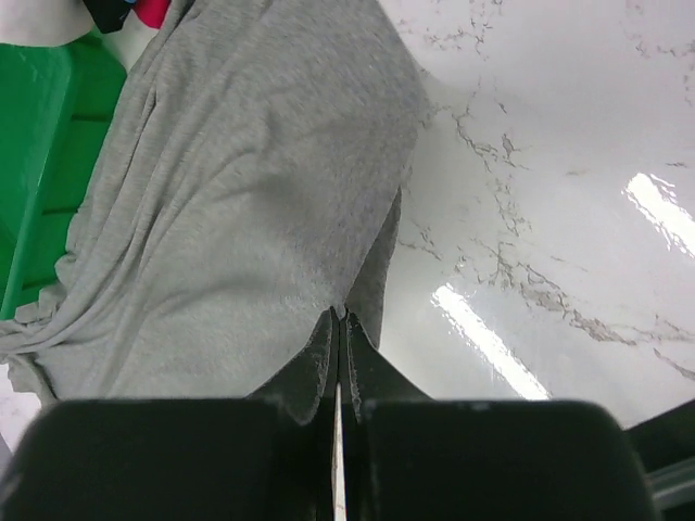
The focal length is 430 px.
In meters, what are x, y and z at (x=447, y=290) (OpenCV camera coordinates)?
(0.069, 0.019, 0.287)

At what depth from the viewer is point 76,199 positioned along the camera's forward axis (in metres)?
0.469

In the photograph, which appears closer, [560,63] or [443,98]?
[560,63]

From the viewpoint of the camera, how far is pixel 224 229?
1.207 ft

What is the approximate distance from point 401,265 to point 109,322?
391mm

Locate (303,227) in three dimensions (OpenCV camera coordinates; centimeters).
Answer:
(-3.2, -2.6, 32.7)

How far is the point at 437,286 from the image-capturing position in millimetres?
290

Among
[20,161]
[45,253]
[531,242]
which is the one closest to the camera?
[531,242]

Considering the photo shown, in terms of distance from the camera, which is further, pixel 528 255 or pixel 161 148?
pixel 161 148

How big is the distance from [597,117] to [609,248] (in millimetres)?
71

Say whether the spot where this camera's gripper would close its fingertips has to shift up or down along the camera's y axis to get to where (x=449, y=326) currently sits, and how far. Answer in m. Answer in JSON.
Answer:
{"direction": "down", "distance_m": 0.024}

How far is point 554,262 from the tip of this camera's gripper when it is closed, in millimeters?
162

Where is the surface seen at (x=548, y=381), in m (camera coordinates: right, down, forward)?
(0.128, 0.076, 0.266)

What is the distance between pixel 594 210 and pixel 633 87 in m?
0.064

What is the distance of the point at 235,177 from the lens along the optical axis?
13.63 inches

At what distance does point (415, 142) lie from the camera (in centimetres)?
27.7

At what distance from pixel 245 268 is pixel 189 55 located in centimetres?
17.9

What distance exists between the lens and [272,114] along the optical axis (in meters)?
0.318

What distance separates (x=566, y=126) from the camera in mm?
232

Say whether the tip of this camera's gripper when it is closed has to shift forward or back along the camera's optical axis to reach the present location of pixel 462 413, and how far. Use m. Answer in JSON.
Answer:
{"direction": "back", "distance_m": 0.116}

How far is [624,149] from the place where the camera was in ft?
0.725

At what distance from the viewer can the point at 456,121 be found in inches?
10.27

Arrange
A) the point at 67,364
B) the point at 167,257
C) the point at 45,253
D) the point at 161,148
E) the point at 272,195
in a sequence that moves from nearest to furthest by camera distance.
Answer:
the point at 272,195
the point at 161,148
the point at 167,257
the point at 45,253
the point at 67,364

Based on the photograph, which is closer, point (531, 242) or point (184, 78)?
point (531, 242)

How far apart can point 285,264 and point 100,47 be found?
0.276 m

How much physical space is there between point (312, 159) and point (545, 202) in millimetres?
159

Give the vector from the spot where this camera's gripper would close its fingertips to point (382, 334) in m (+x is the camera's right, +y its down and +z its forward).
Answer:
(0.030, 0.034, 0.170)
